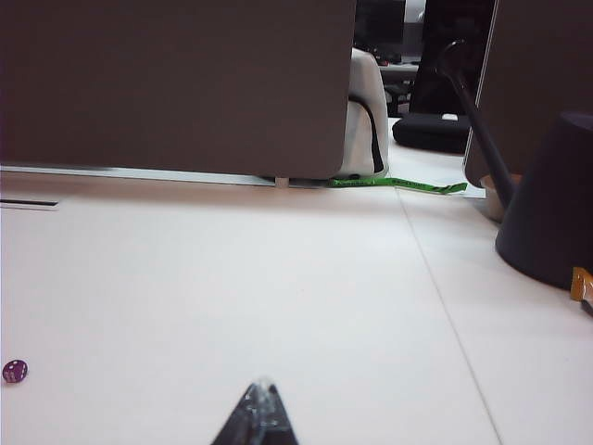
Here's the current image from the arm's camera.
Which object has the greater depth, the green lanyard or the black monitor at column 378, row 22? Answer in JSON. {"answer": "black monitor"}
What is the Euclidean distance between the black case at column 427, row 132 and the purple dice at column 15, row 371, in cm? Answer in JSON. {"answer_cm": 91.3}
